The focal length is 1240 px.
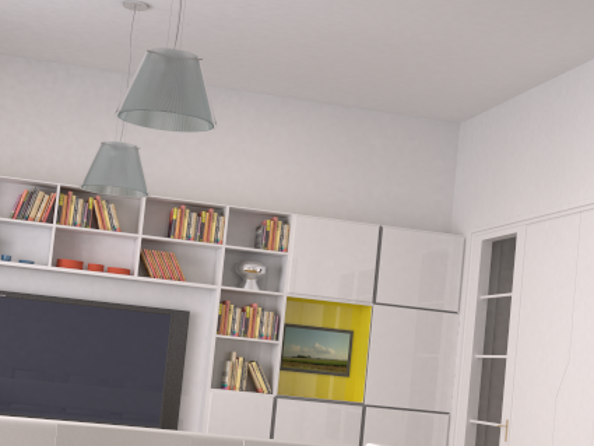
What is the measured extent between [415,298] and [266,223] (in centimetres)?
138

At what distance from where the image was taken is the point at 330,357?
33.7 ft

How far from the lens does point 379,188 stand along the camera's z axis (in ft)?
34.8

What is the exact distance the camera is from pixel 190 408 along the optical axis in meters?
9.96

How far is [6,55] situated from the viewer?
9964 mm

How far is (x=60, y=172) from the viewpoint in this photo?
9.99m

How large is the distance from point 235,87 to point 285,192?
96 centimetres

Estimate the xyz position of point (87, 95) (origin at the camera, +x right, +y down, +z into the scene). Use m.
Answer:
(-1.70, -1.03, 10.10)

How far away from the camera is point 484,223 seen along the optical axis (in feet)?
32.8

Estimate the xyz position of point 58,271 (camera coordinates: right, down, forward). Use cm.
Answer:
(-187, 38, 967)

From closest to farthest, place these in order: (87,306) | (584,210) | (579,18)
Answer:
1. (579,18)
2. (584,210)
3. (87,306)

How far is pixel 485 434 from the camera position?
396 inches

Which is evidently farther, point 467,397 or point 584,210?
point 467,397

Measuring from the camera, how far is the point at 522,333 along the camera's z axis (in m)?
8.98

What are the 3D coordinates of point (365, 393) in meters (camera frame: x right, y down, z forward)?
(0.56, 1.38, 10.01)

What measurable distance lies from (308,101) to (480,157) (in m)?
1.52

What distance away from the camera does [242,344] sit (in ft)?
33.2

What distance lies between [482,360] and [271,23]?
11.2 ft

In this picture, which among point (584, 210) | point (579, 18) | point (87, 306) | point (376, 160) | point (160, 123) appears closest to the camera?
point (160, 123)

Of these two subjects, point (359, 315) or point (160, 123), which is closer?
point (160, 123)

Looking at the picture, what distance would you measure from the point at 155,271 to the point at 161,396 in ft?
3.28

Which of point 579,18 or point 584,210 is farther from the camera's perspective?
point 584,210

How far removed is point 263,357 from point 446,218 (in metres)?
2.02
